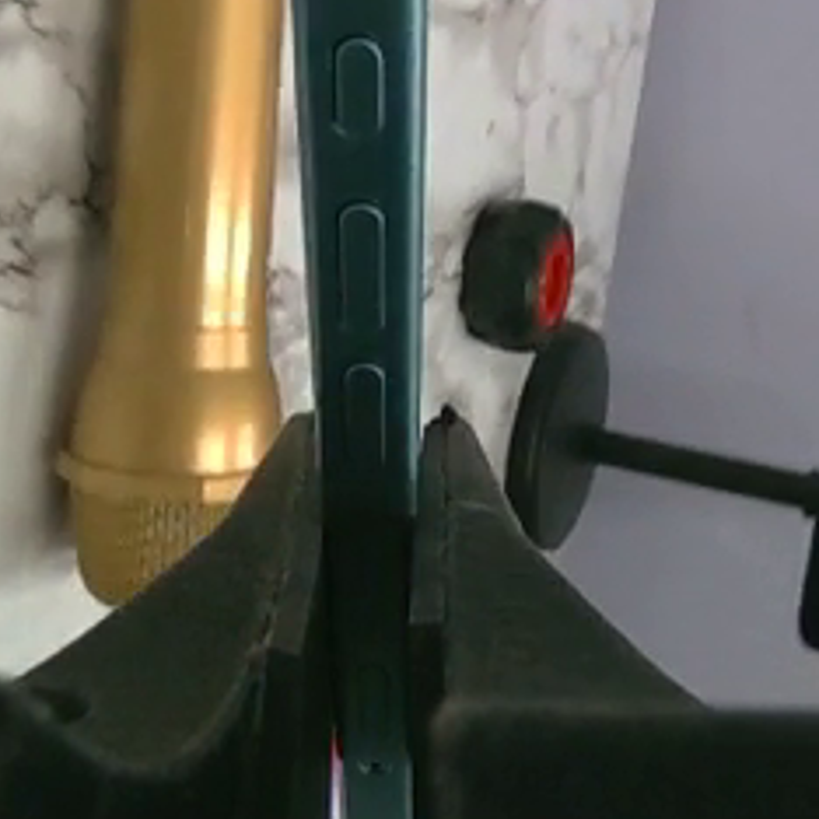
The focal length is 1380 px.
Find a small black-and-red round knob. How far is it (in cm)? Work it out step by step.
Position in the image: (516, 299)
Endpoints: (518, 201), (518, 348)
Span in the image = 348 − 201 = 147 px
Physical span ≈ 5.6 cm
Distance = focal length × physical span / span in the image = 1380 × 5.6 / 147 = 52.6 cm
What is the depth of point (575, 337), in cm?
64.6
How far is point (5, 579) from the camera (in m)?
0.289
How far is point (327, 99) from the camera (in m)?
0.091
